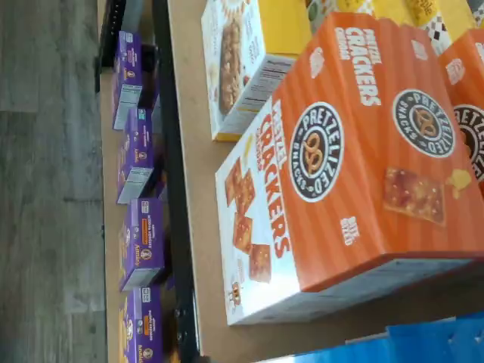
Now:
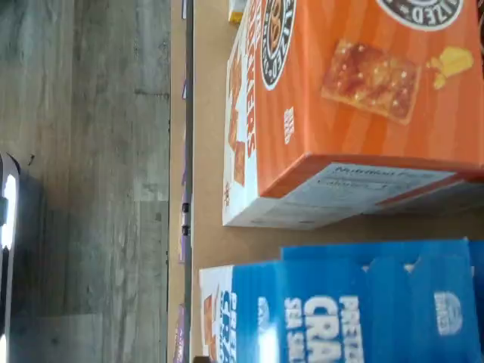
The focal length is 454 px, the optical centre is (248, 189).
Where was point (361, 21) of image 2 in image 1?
[398, 153]
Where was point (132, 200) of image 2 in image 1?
[63, 313]
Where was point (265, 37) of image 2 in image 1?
[295, 160]
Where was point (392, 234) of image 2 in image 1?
[373, 318]
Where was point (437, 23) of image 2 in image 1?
[444, 152]
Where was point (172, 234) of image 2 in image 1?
[110, 346]
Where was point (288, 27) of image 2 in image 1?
[335, 157]
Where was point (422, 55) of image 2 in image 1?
[441, 175]
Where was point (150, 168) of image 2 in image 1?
[82, 277]
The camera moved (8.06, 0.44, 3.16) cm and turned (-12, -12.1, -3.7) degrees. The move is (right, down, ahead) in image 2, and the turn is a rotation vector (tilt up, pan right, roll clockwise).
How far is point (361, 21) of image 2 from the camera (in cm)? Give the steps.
Same point in image 1: (398, 153)
Lens distortion: small
Without the rotation = (398, 153) rotated by (12, 12.1, 3.7) degrees = (529, 60)
Parallax in x = 529 - 361 = 168 px
Pixels from centre = 529 - 248 = 281 px
Depth = (focal length · move right - pixels from centre · move ahead) / parallax = (454 · 8.06 - 281 · 3.16) / 168 = (3659.24 - 887.96) / 168 = 2771.28 / 168 = 16.5 cm
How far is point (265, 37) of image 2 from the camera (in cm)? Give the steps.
Same point in image 1: (295, 160)
Lens distortion: small
Without the rotation = (295, 160) rotated by (12, 12.1, 3.7) degrees = (405, 64)
Parallax in x = 405 - 265 = 140 px
Pixels from centre = 405 - 248 = 157 px
Depth = (focal length · move right - pixels from centre · move ahead) / parallax = (454 · 8.06 - 157 · 3.16) / 140 = (3659.24 - 496.12) / 140 = 3163.12 / 140 = 22.6 cm
